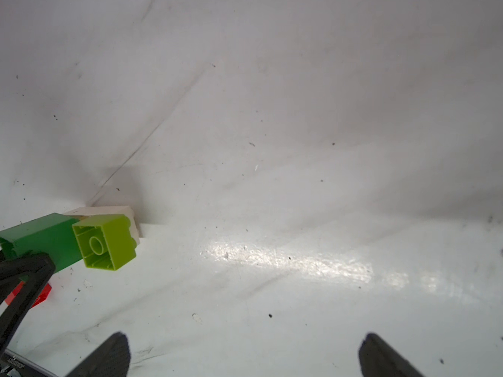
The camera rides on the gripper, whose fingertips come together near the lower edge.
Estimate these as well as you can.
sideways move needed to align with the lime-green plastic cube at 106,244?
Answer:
Left by 9.0 cm.
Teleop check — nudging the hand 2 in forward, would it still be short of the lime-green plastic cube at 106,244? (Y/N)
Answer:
Y.
